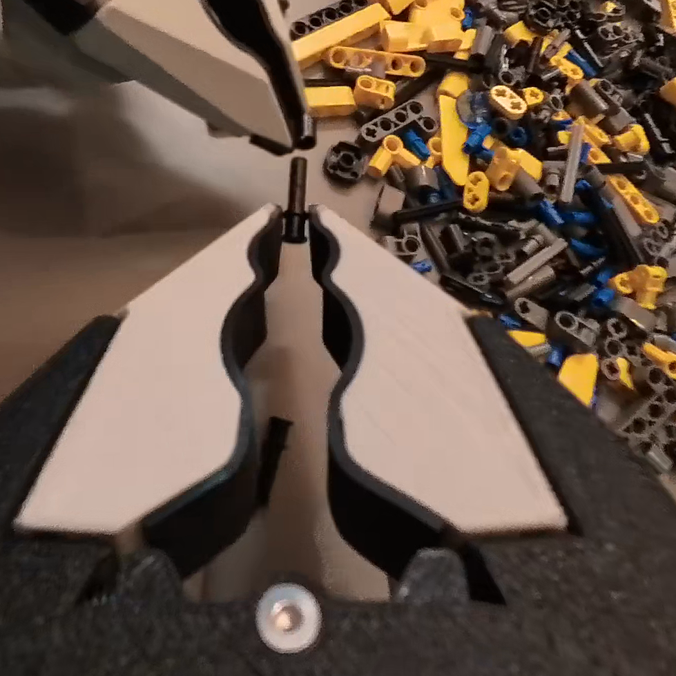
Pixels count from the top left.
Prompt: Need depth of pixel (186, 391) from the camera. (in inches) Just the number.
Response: 3.2

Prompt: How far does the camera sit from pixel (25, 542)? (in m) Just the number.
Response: 0.064

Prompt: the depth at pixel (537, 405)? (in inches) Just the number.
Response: 3.3

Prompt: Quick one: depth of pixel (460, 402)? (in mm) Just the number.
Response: 83

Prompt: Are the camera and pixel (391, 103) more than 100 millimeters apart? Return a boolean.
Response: True

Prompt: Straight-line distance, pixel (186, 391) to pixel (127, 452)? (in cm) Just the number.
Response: 1.2

